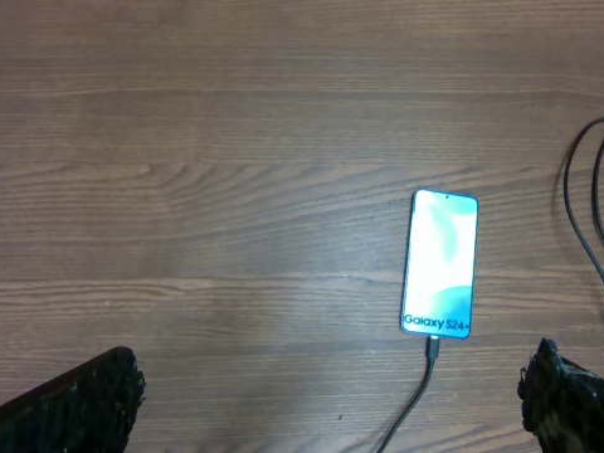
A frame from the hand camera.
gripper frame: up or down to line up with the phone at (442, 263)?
Down
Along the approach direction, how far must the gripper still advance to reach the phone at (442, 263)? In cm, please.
31 cm
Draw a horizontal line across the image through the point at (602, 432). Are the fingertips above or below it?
Above
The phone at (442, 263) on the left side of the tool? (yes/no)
No
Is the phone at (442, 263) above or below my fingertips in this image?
Above
